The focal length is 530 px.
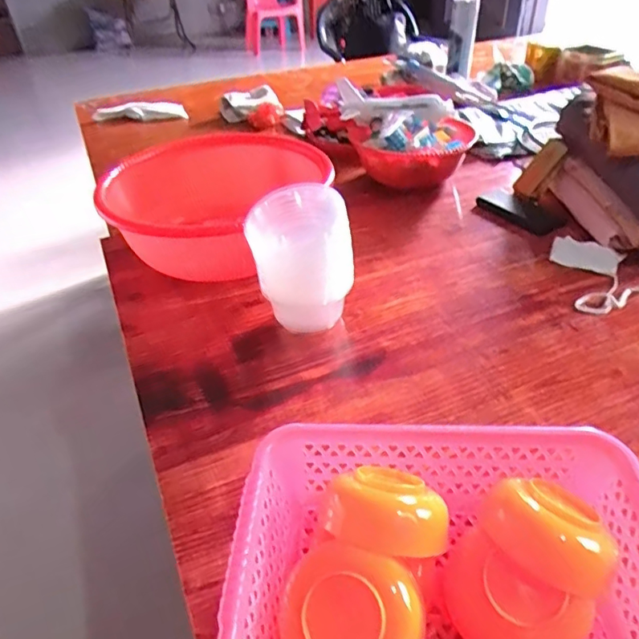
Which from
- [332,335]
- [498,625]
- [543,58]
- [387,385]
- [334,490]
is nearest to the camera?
[498,625]

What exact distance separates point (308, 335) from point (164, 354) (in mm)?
184

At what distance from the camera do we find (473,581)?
388 millimetres

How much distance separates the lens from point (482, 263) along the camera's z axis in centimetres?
79.6

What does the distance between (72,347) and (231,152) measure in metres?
0.854

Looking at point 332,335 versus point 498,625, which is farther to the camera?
point 332,335

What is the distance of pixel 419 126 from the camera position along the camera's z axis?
3.458 ft

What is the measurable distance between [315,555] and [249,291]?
1.465 feet

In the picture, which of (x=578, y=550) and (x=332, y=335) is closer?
(x=578, y=550)

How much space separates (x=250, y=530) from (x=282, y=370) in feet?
0.858

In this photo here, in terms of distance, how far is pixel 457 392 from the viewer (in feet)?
1.937

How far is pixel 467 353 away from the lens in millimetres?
639

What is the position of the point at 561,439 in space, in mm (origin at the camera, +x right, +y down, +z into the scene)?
(202, 100, 442)

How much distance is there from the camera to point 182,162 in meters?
0.947

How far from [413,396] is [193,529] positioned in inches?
10.48

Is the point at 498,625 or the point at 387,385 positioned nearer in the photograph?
the point at 498,625

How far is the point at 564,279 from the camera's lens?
75.5 cm

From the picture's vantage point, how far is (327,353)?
2.144 feet

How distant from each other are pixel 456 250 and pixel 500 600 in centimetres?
56.3

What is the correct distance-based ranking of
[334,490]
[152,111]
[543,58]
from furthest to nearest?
[543,58], [152,111], [334,490]

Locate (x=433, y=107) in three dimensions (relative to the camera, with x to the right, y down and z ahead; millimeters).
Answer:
(219, -407, 1020)

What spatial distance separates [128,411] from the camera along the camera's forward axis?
1403 mm

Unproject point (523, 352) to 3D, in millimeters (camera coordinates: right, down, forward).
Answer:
(245, 40, 638)
